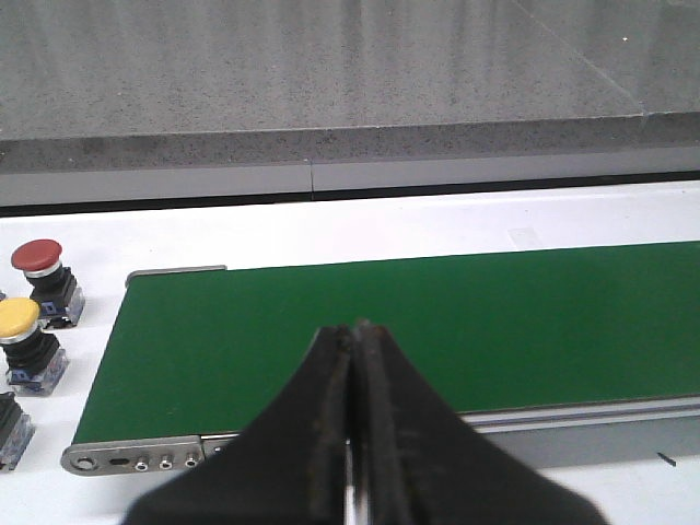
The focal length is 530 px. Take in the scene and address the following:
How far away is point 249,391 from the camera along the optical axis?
0.347 m

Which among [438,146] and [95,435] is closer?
[95,435]

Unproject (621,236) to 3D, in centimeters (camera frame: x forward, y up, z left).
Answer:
(58.5, 0.2, -29.3)

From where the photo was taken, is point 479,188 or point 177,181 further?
point 479,188

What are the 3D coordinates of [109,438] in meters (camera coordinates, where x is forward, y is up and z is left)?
(0.321, -0.118, 0.143)

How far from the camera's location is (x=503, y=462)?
0.068 metres

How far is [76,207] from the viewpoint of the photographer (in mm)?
624

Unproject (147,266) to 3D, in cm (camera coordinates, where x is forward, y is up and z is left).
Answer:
(54.6, -2.8, 20.7)

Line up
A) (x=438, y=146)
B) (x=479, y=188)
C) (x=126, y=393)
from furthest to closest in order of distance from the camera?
1. (x=479, y=188)
2. (x=438, y=146)
3. (x=126, y=393)

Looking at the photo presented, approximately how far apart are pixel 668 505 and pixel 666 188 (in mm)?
422

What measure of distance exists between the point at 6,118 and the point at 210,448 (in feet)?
1.570

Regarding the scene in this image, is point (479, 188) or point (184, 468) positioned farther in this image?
point (479, 188)

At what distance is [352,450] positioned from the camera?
10.4cm

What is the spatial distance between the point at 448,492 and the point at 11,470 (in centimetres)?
42.3

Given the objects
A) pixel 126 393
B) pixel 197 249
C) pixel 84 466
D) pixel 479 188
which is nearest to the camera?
pixel 84 466

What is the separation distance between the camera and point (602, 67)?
714 millimetres

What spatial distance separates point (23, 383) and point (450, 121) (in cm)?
46.5

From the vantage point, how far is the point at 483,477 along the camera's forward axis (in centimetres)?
6.4

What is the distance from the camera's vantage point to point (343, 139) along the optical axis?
589 millimetres

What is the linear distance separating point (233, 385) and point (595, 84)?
569mm

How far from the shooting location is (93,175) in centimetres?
59.8

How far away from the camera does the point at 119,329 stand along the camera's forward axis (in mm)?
389

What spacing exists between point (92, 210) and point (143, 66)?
0.220 metres
